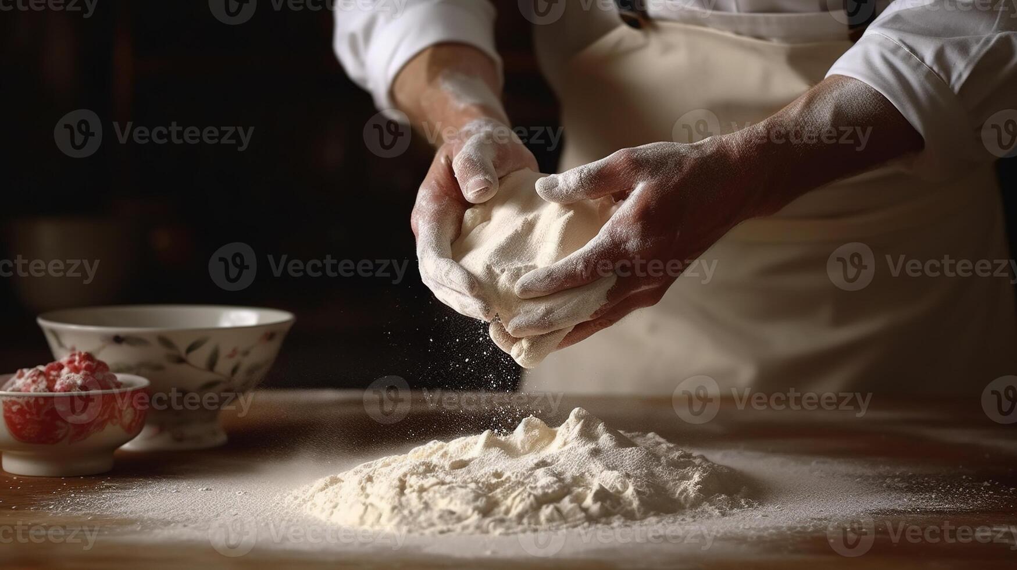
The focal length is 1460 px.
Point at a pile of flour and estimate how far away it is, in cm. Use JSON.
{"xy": [524, 481], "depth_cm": 101.8}
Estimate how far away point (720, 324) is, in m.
1.434
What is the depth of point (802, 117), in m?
1.119
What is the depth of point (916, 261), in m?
1.415
